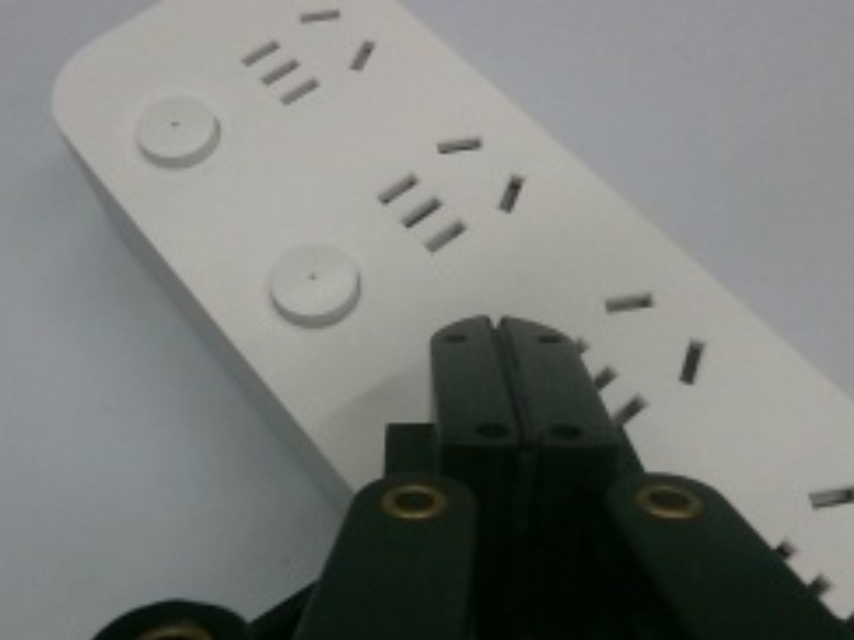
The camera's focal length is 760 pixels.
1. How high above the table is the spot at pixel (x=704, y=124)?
Its height is 0.0 centimetres.
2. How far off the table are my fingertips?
The drop is 3.3 centimetres.
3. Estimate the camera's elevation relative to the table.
It's 13.7 centimetres up.
